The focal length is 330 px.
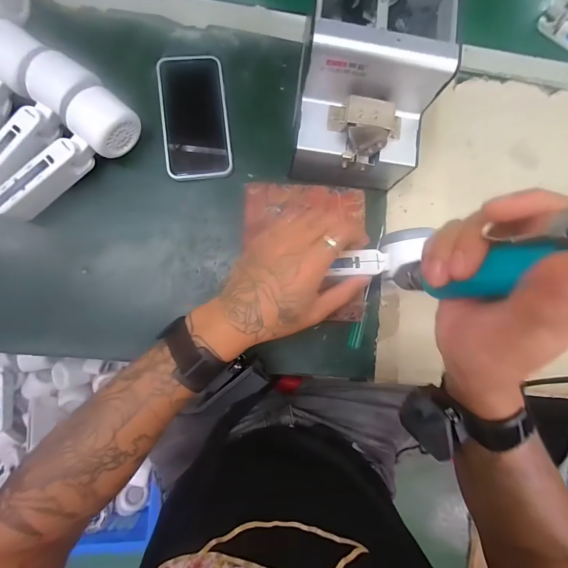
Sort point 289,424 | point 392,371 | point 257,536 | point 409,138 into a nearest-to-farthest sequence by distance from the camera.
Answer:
point 257,536 → point 409,138 → point 392,371 → point 289,424

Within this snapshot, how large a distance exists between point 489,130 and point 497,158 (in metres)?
0.039

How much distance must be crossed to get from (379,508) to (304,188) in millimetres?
356

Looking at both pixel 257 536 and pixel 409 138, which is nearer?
pixel 257 536

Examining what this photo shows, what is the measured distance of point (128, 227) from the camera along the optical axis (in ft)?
1.224

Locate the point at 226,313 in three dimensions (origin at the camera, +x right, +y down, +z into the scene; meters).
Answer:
(-0.049, 0.025, 0.287)

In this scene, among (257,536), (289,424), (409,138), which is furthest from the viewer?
(289,424)

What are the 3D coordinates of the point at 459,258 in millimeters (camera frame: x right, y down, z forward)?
(99, -14, 180)

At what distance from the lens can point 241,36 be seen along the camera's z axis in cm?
38.5

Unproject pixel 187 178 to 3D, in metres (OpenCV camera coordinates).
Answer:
(-0.111, -0.122, 0.375)

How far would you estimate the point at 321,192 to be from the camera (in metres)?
0.353

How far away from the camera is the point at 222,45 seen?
384mm

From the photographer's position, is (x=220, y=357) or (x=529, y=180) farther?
(x=529, y=180)

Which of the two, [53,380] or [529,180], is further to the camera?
[53,380]

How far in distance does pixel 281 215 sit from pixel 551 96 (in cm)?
40.5

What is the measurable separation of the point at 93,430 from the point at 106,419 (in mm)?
13

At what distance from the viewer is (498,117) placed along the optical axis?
15.97 inches

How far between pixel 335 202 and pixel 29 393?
67.7cm

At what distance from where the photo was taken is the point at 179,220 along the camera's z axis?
14.72 inches

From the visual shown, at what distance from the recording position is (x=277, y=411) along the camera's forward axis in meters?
0.511

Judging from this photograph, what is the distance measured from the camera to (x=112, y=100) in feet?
1.106

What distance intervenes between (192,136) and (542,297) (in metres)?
0.367

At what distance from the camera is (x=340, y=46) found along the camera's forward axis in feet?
0.827
